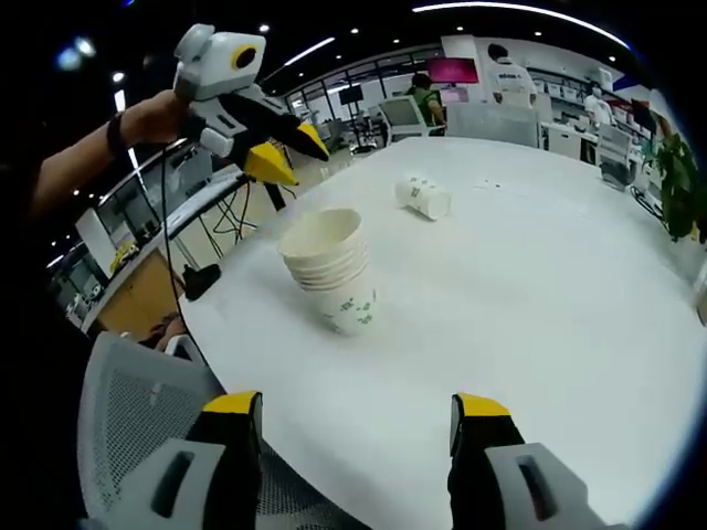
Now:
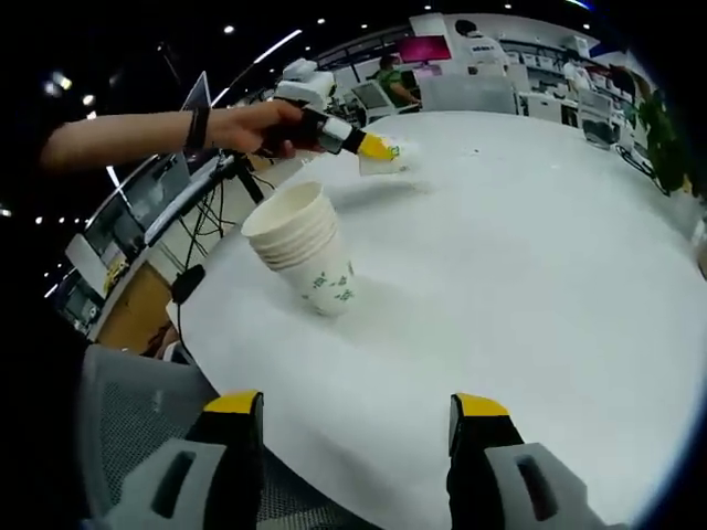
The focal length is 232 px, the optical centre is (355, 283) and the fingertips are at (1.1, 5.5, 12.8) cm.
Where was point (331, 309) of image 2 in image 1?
[350, 330]
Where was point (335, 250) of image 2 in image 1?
[365, 279]
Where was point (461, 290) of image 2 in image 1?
[471, 323]
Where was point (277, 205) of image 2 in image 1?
[314, 230]
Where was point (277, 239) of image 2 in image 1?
[315, 264]
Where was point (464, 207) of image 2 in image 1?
[481, 241]
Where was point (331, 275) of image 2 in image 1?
[358, 301]
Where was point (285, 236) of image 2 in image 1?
[323, 263]
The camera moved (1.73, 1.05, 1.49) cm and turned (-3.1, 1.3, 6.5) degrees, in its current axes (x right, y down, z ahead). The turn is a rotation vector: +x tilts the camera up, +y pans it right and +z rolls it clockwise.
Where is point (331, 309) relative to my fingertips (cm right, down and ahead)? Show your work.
Match in image 1: (350, 330)
Lens distortion: small
Corrected for the turn = (350, 330) rotated by (3.1, -1.3, -6.5) degrees = (349, 318)
Shift in x = 349 - 331 = 18 px
Pixels from centre = 349 - 355 = -6 px
Depth = (focal length * move right - pixels from centre * move ahead) / shift = (232 * 1.73 - (-6) * 1.49) / 18 = (401.36 - (-8.94)) / 18 = 410.3 / 18 = 22.8 cm
Right of the camera = (x - centre x) * depth / focal length = (331 - 355) * 22.8 / 232 = -2.4 cm
Down from the camera = (y - centre y) * depth / focal length = (309 - 283) * 22.8 / 232 = 2.6 cm
Offset = (right, down, depth) - fingertips = (-2.4, 2.6, 22.8) - (1.1, 5.5, 12.8) = (-3.5, -2.9, 10.0) cm
Would closing now pinch that exact spot? no
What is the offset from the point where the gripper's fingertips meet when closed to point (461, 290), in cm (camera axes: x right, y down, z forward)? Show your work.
Match in image 1: (471, 323)
Lens distortion: small
Corrected for the turn = (471, 323) rotated by (3.1, -1.3, -6.5) degrees = (467, 297)
Shift in y = 297 - 290 = 7 px, too small to triangulate
Depth by eye: about 20.4 cm
Right of the camera: about 10.0 cm
Down from the camera: about 0.7 cm
Offset = (right, down, depth) - fingertips = (10.0, 0.7, 20.4) - (1.1, 5.5, 12.8) = (8.9, -4.8, 7.6) cm
Would closing now pinch that exact spot? no
